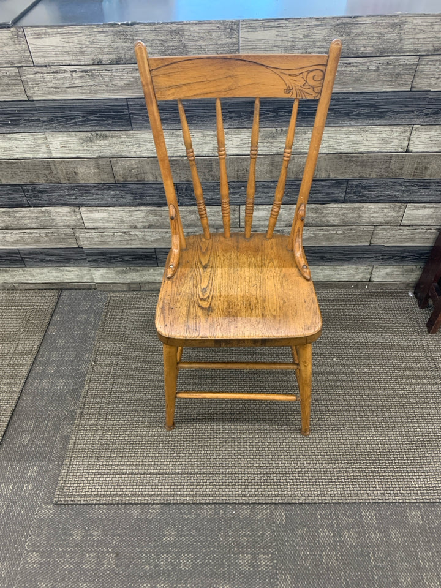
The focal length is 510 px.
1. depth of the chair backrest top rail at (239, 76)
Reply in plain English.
From where the picture was taken, the chair backrest top rail at (239, 76) is about 1.08 m away.
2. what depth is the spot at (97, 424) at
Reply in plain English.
From the viewpoint of this photo, the spot at (97, 424) is 1.41 m away.
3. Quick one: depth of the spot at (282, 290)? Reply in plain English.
The distance between the camera and the spot at (282, 290) comes out to 1.19 m.
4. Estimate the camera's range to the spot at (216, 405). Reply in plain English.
The spot at (216, 405) sits 1.44 m from the camera.
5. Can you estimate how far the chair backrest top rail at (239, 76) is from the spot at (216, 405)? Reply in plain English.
Measured in 3D, the distance from the spot at (216, 405) to the chair backrest top rail at (239, 76) is 0.86 m.
